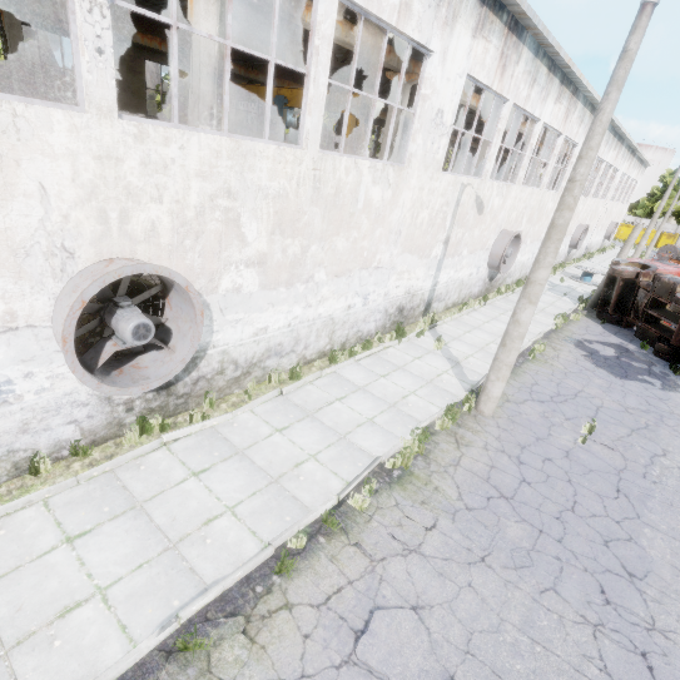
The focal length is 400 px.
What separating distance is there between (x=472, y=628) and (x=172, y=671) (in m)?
3.89

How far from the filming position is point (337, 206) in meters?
9.74

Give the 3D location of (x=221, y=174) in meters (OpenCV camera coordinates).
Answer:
(-2.08, -2.87, 7.09)

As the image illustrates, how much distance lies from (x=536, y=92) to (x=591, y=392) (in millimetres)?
11725

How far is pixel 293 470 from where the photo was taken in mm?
7552

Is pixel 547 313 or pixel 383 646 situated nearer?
pixel 383 646

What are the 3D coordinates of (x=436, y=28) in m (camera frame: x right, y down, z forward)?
(2.32, -7.49, 9.99)

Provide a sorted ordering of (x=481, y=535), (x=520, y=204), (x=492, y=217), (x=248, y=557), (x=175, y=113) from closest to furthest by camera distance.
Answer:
1. (x=248, y=557)
2. (x=175, y=113)
3. (x=481, y=535)
4. (x=492, y=217)
5. (x=520, y=204)

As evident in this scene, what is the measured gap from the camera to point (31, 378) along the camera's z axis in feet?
19.6

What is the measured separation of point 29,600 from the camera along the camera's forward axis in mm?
4769

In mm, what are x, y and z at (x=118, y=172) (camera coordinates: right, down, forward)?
(-3198, -2410, 5844)

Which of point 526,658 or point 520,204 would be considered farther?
point 520,204

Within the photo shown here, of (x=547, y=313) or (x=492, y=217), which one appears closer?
(x=492, y=217)

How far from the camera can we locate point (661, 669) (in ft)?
17.6

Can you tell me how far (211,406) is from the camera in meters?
8.78

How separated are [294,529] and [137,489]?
8.97ft

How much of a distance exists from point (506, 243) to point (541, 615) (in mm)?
16317

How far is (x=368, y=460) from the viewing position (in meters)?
8.17

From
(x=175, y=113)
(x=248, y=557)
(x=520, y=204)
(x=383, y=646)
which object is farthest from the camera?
(x=520, y=204)

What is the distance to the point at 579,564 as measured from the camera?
22.0ft

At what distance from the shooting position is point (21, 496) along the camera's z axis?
19.9 feet

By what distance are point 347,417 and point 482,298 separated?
1328cm

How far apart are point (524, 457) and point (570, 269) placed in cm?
2915
